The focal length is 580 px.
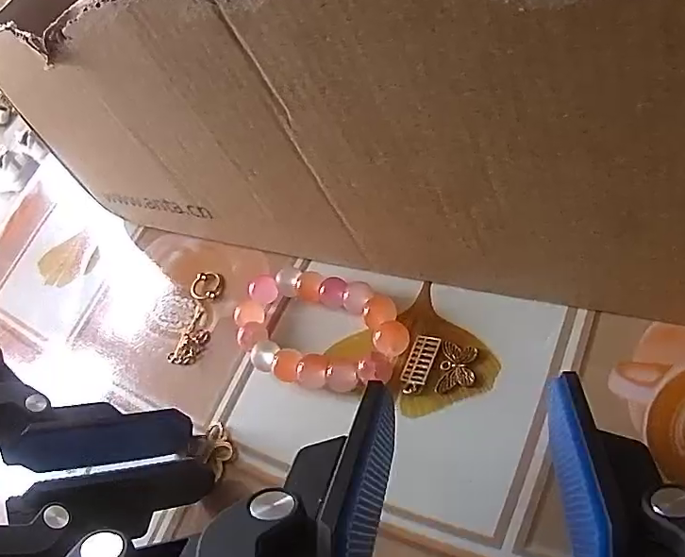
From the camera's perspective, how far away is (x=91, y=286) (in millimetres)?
252

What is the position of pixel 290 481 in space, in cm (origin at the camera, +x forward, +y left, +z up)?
(9.4, 1.0, -3.4)

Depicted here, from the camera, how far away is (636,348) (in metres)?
0.136

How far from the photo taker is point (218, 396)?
18.5 cm

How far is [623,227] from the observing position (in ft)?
0.368

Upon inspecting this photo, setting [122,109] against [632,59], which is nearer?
[632,59]

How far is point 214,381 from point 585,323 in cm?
11.9

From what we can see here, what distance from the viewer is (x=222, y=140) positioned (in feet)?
0.512

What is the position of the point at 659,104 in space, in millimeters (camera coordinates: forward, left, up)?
(81, -51, 29)

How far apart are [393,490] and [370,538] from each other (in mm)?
53

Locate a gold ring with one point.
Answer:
(208, 285)

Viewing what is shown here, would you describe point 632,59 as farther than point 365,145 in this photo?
No

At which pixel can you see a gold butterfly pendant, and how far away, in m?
(450, 367), 0.156 m

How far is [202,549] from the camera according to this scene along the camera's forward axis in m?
0.075

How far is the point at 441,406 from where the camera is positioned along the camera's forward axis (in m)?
0.151

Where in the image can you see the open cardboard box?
(569,151)

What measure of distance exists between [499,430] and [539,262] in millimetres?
44

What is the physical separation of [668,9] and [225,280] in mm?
177

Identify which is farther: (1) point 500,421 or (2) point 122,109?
(2) point 122,109

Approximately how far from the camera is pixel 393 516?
13.9 centimetres
